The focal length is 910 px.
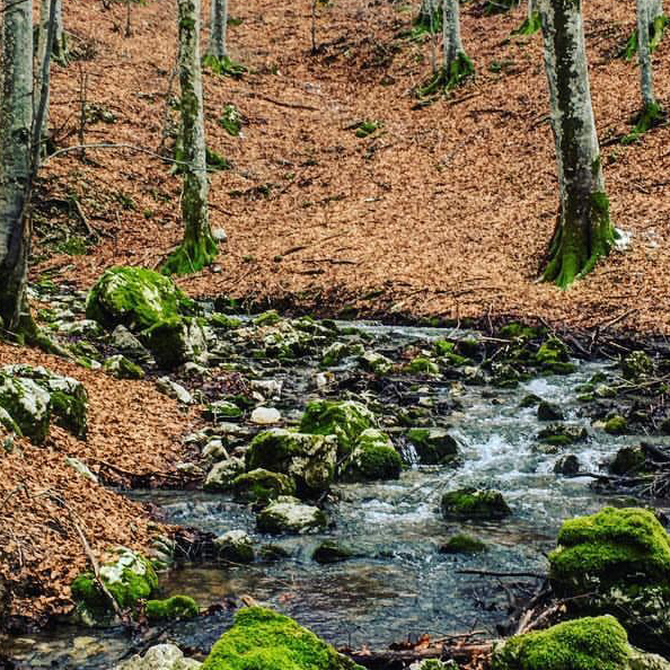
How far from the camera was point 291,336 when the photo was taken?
1143 centimetres

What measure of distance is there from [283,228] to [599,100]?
6900 mm

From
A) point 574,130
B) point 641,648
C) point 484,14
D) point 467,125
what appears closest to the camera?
point 641,648

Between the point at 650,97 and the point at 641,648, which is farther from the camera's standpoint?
the point at 650,97

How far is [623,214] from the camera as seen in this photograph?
44.1 feet

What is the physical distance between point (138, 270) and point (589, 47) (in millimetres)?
13657

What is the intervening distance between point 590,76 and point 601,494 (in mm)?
14948

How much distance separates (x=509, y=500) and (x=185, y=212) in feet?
29.3

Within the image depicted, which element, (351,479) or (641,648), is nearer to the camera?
(641,648)

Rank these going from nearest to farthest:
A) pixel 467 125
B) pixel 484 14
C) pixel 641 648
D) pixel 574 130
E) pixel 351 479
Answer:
pixel 641 648 < pixel 351 479 < pixel 574 130 < pixel 467 125 < pixel 484 14

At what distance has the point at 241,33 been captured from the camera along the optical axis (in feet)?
95.3

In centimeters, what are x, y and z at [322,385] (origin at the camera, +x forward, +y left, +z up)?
(971, 14, -53)

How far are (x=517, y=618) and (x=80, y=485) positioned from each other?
120 inches

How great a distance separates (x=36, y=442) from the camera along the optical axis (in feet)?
21.2

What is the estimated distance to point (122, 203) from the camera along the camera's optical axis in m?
16.8

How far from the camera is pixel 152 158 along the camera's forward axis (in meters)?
18.4

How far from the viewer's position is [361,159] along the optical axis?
19.2 meters

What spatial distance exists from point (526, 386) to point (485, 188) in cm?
731

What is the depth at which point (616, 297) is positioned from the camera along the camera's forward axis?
37.4 feet

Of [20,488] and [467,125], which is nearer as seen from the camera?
[20,488]

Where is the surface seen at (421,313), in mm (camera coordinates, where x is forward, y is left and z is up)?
(12187, -1137, 298)

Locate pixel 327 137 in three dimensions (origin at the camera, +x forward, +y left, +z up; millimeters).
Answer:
(20885, 177, 4555)

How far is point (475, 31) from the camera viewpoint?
24.6 m
